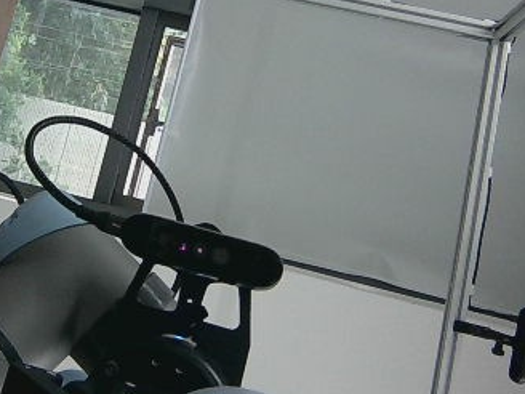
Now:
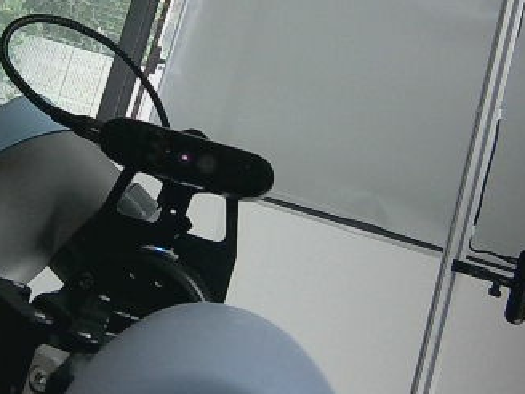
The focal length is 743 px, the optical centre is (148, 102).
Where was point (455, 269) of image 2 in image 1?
[457, 330]
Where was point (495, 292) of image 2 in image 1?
[498, 351]
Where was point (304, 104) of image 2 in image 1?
[302, 162]
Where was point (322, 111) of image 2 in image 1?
[320, 167]
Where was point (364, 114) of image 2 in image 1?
[361, 169]
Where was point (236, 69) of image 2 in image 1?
[232, 129]
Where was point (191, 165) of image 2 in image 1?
moved
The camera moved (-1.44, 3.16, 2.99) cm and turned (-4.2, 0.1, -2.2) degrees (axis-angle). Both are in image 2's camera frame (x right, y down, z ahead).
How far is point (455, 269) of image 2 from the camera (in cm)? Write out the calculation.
Same point in image 1: (457, 330)
Lens distortion: small
With the camera's turn undone = (457, 330) rotated by (4.2, -0.1, 2.2) degrees = (442, 283)
Disparity in y = 283 - 269 = 14 px
Pixels from centre = 283 - 102 = 181 px
Depth = (focal length * move down - pixels from centre * move ahead) / disparity = (743 * 3.16 - 181 * 2.99) / 14 = (2347.88 - 541.19) / 14 = 1806.69 / 14 = 129.0 cm
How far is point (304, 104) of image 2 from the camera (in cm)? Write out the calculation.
Same point in image 1: (302, 162)
Lens distortion: small
With the camera's turn undone = (302, 162) rotated by (4.2, -0.1, 2.2) degrees = (299, 113)
Disparity in y = 113 - 104 = 9 px, too small to triangulate
Depth by eye ≈ 262.1 cm
